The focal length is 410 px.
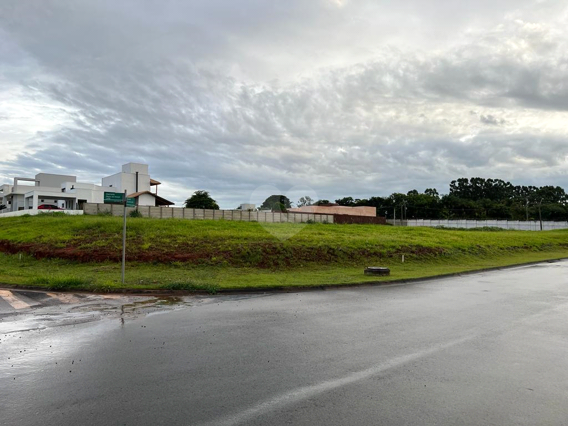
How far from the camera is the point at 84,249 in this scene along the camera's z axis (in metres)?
23.0

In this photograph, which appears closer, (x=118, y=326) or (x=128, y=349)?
(x=128, y=349)

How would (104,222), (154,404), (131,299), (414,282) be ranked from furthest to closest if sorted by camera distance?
(104,222) > (414,282) > (131,299) > (154,404)

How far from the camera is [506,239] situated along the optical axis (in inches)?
1668

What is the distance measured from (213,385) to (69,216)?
137 feet

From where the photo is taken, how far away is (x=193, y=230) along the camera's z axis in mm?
29969

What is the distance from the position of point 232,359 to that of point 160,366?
3.38 ft

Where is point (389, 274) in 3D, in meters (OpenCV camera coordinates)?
(4.84, 2.83, 19.00)

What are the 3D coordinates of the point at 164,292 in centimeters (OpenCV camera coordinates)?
(-390, 258, 1353)

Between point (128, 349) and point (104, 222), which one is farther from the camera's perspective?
point (104, 222)

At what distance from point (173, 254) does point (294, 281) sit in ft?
28.0

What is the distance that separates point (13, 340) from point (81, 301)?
4500 mm

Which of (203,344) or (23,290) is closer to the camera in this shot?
(203,344)

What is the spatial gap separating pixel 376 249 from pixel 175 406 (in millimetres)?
23416

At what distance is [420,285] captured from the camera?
1628cm

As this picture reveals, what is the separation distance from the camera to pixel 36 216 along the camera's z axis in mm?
44094

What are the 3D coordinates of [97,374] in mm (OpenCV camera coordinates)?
(-2517, 2181, 5594)

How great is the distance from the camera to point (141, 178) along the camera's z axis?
255ft

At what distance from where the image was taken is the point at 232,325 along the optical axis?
8664mm

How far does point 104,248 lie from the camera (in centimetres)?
2309

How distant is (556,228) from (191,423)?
9060 cm

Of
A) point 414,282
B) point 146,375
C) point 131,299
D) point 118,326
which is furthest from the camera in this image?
point 414,282

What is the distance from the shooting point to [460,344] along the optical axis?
718 centimetres
